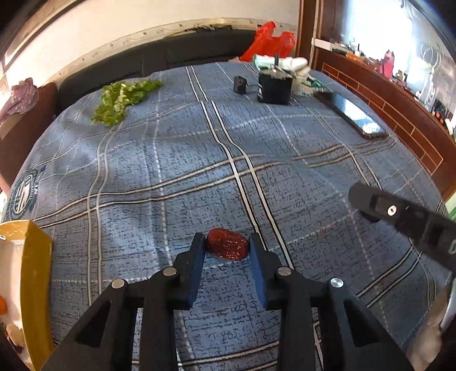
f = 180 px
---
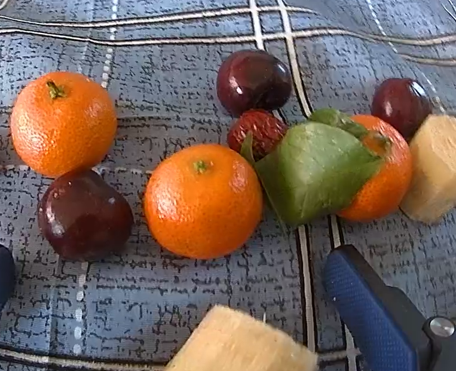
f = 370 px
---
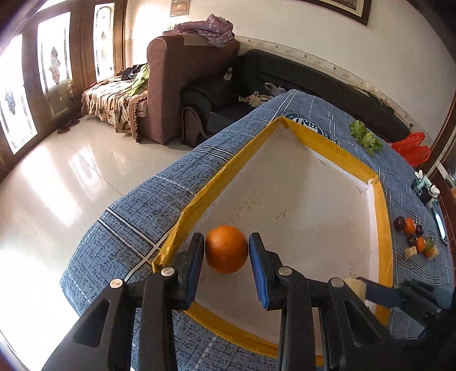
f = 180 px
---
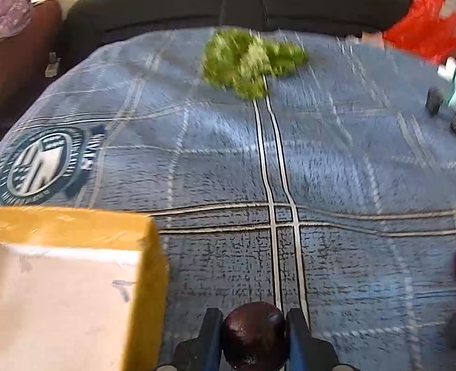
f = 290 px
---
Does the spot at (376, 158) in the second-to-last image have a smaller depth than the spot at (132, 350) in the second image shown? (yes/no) No.
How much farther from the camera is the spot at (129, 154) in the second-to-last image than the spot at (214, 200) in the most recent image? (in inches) 44.1
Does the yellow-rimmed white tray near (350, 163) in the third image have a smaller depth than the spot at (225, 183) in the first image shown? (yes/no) No.
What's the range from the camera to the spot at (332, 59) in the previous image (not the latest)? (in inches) 41.3
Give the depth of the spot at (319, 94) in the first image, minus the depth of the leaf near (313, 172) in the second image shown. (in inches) 6.5
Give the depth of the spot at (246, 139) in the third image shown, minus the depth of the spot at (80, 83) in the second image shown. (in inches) 6.6
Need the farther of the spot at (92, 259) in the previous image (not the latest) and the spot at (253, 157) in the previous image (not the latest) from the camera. spot at (253, 157) in the previous image (not the latest)
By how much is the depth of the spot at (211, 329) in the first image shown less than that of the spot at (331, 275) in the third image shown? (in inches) 2.5
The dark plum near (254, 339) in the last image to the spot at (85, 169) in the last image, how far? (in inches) 8.3
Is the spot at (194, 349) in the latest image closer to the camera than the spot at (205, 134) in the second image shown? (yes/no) Yes.
